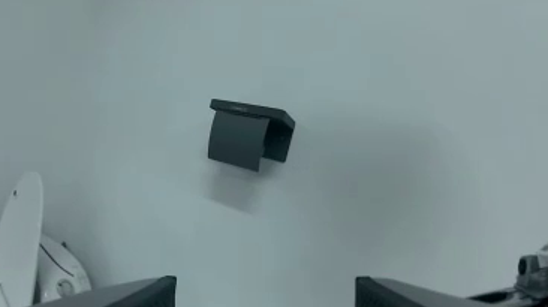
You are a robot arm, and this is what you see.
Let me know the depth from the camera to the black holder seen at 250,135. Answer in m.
About 0.444 m
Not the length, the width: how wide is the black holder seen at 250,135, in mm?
About 180 mm
